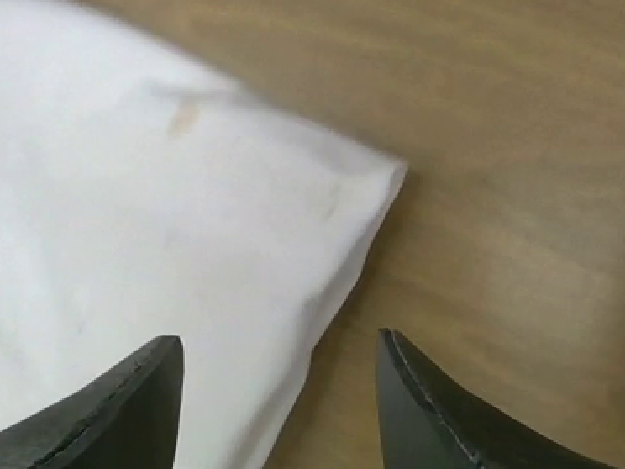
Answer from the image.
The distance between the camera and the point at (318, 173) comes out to 25.2 cm.
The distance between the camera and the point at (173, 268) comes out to 25.8 cm.
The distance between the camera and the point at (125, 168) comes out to 26.9 cm.
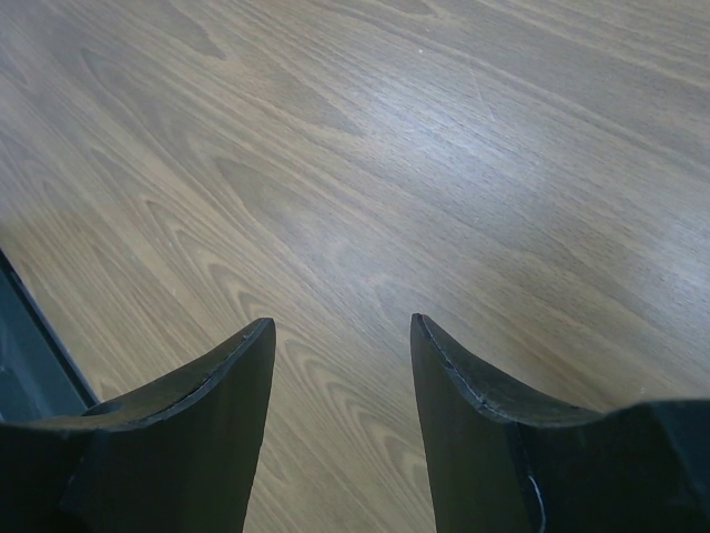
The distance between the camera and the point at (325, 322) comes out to 26.7 cm.
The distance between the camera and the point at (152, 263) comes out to 35.1 cm.
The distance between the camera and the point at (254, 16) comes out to 29.4 cm.
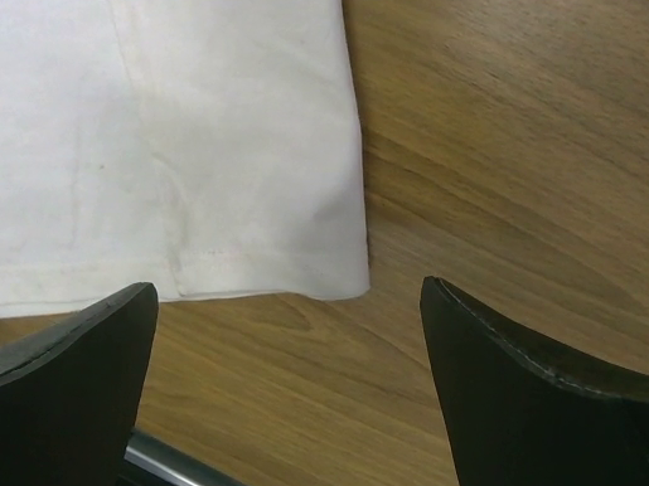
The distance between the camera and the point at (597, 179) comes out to 17.5 cm.
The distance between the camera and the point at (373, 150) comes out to 18.3 cm.
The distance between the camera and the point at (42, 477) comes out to 8.4 cm.
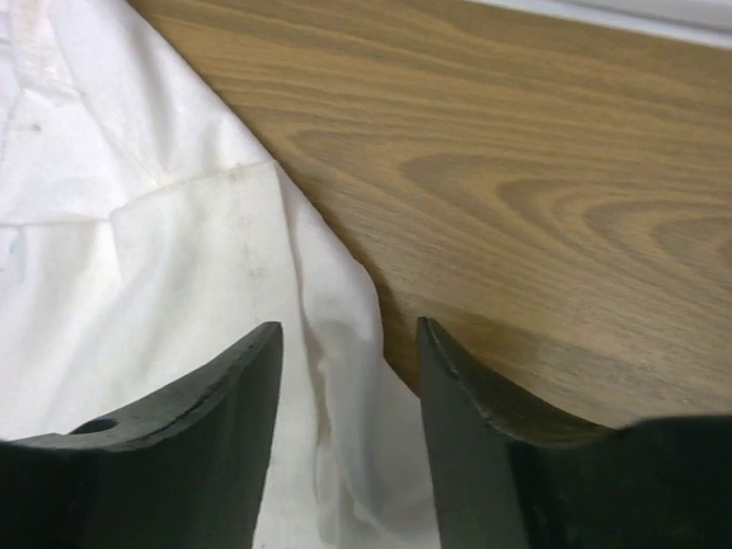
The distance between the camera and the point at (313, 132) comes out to 18.8 cm.
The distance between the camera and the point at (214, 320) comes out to 17.7 cm.
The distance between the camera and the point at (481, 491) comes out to 6.9 cm.
